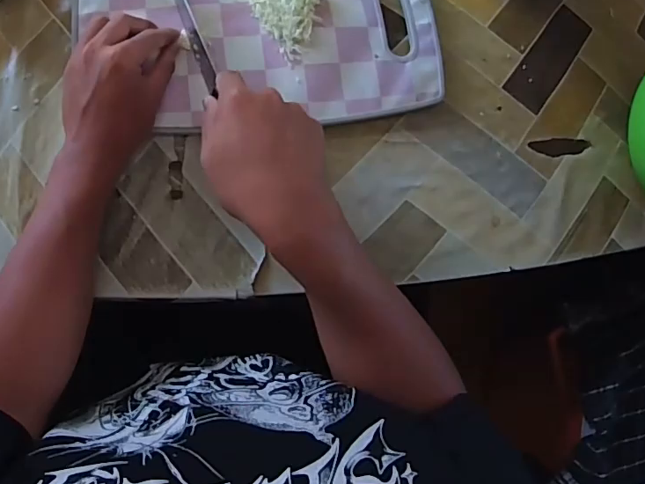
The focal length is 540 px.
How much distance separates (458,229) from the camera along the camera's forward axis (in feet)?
1.725

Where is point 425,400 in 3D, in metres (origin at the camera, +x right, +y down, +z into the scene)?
(0.088, 0.127, 0.418)

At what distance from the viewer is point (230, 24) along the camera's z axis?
0.481 m

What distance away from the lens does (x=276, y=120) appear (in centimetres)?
36.9

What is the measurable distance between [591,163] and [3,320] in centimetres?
60.6

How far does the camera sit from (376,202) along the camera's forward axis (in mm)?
506

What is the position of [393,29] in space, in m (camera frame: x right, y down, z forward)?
(0.082, -0.211, 0.529)

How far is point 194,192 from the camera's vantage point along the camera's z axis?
1.543 feet

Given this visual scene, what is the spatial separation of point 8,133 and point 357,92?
33.3 centimetres

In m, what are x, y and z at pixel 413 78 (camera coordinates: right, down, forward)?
(0.094, -0.153, 0.510)

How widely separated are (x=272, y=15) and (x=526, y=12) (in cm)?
31.6

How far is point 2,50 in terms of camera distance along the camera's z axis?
0.433m

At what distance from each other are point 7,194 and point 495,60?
0.517 metres

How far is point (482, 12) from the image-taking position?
21.89 inches

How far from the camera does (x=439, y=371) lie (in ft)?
1.405

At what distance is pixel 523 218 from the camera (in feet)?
1.799
